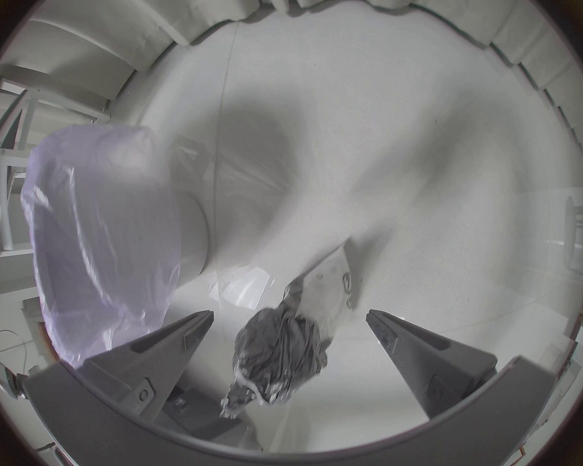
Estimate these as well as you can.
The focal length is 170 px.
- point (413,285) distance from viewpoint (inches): 8
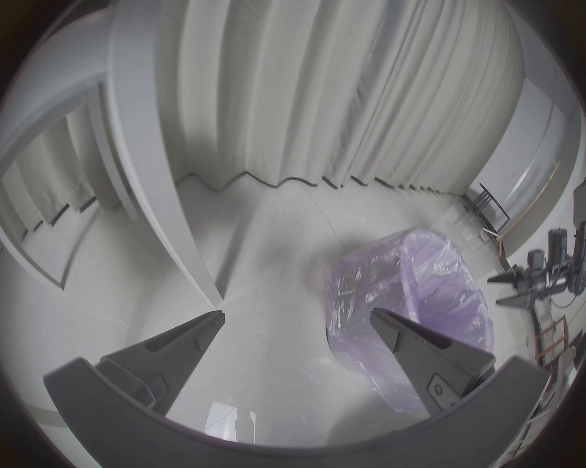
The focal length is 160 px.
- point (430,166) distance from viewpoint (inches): 33
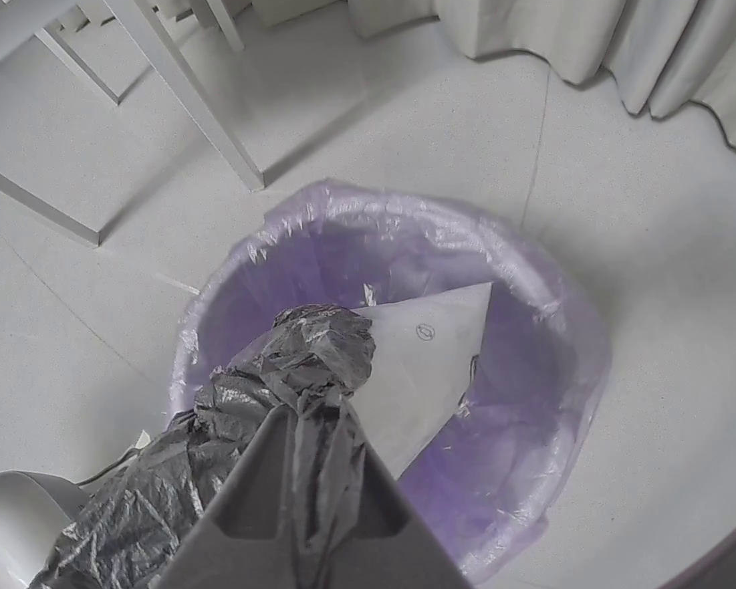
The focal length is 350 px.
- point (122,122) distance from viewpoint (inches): 22
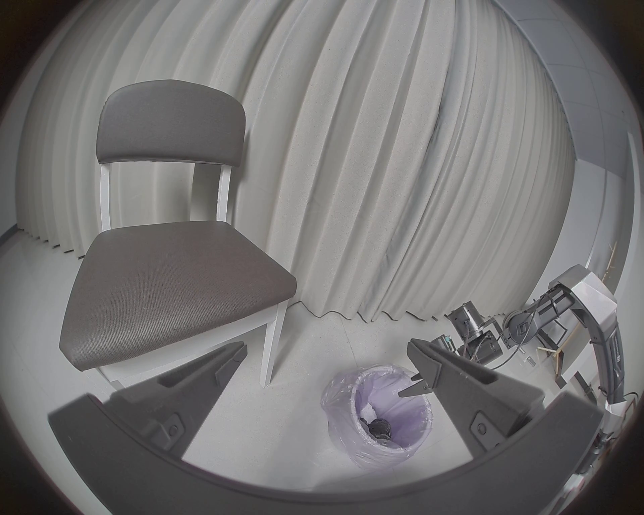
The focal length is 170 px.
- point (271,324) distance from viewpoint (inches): 14
